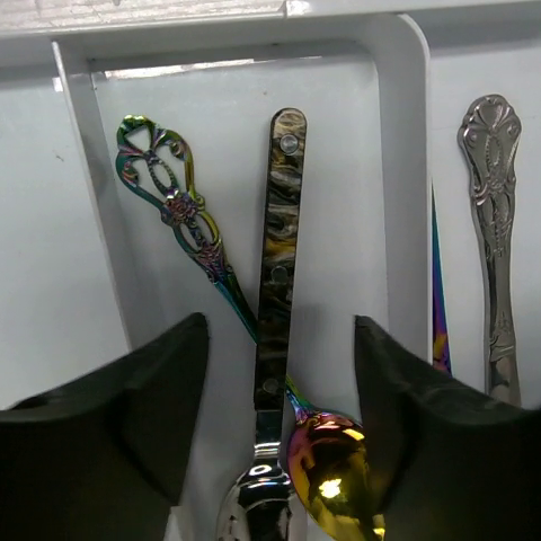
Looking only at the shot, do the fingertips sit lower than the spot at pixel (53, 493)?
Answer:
No
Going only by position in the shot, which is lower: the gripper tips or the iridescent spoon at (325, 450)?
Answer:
The iridescent spoon at (325, 450)
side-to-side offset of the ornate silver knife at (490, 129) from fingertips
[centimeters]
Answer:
8.4 cm to the right
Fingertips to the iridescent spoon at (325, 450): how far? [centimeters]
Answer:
Around 7.0 cm
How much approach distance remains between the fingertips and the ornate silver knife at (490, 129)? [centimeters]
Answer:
Around 7.8 cm
